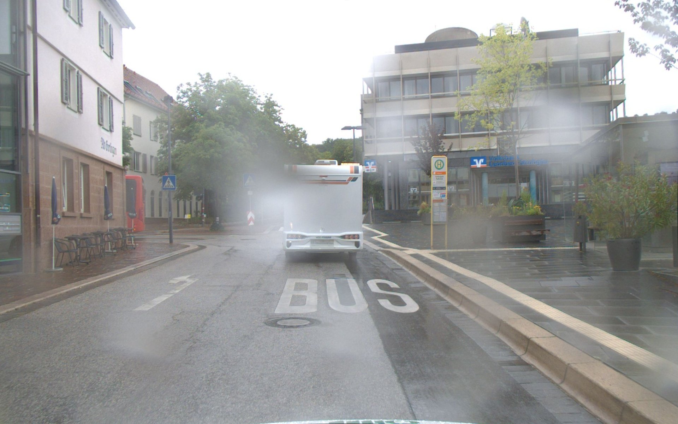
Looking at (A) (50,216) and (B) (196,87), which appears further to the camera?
(B) (196,87)

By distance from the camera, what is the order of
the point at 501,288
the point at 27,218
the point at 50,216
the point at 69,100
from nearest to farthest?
the point at 501,288, the point at 27,218, the point at 50,216, the point at 69,100

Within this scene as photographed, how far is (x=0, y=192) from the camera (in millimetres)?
13776

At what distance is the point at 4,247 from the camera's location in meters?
13.8

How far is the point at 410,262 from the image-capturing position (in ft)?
48.2

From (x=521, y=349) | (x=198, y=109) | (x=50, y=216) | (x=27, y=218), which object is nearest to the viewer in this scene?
(x=521, y=349)

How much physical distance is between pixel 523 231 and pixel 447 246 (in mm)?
2585

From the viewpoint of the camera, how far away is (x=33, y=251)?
13.6 m

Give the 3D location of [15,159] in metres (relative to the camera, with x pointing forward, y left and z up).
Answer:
(13.74, 7.93, 1.13)

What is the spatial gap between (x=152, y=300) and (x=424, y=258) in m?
7.63

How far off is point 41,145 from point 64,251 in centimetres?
274

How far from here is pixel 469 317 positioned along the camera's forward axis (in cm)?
820

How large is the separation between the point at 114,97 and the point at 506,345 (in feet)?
61.3

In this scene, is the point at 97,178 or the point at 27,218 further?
the point at 97,178

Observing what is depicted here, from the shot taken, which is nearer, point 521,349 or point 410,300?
point 521,349

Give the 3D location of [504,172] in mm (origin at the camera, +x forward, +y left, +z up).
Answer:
(46225, -12971, 2804)

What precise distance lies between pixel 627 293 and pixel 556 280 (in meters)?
1.38

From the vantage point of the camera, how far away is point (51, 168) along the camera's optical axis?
14.9 metres

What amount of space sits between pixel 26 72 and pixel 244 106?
126ft

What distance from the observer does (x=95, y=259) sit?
1693 centimetres

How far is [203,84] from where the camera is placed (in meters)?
49.9

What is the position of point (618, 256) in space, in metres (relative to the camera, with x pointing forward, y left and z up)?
(10.30, -4.95, -0.83)

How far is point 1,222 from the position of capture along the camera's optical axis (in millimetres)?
12754
